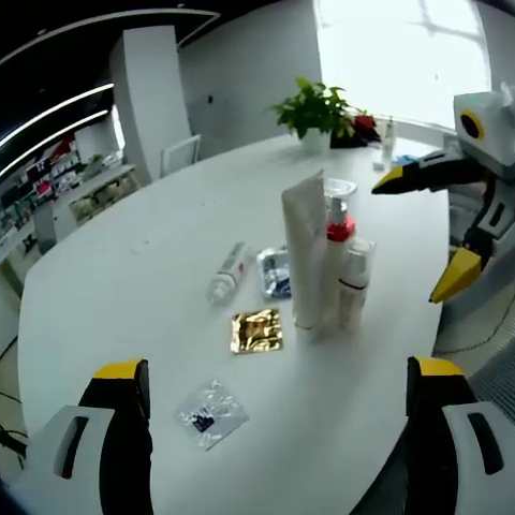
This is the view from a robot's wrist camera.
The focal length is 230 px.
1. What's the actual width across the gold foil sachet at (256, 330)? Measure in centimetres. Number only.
6.4
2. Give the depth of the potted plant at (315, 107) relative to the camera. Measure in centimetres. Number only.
80.0
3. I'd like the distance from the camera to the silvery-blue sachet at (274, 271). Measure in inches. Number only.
14.0
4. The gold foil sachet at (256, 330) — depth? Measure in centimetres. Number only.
27.8
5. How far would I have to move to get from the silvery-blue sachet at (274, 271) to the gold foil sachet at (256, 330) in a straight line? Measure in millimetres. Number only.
108
